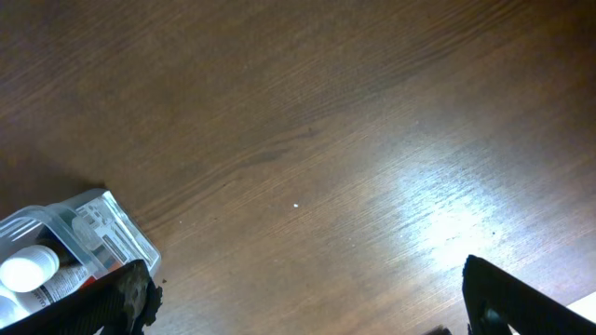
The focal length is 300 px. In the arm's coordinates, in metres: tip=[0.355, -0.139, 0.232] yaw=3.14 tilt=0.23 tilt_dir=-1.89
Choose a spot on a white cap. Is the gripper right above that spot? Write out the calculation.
White cap: at (30, 266)
Spot straight below the gripper: (280, 152)
Gap right in the picture ≈ -0.187 m
Gap up in the picture ≈ -0.065 m
Picture right, in the arm's axes = (cos(yaw), sin(yaw)) = (cos(3.14), sin(3.14)) = (-1.000, 0.002)
Picture up, in the arm's axes = (-sin(yaw), cos(yaw)) = (-0.002, -1.000)
Move = gap right × picture right + gap up × picture up = -0.187 × (-1.000, 0.002) + (-0.065) × (-0.002, -1.000) = (0.187, 0.065) m
Goal = tip + move = (0.355, -0.139) + (0.187, 0.065) = (0.542, -0.074) m
Distance to move = √(0.187² + 0.065²) = 0.198 m
Lined up (within 0.02 m)? 0.198 ≥ 0.02, so no
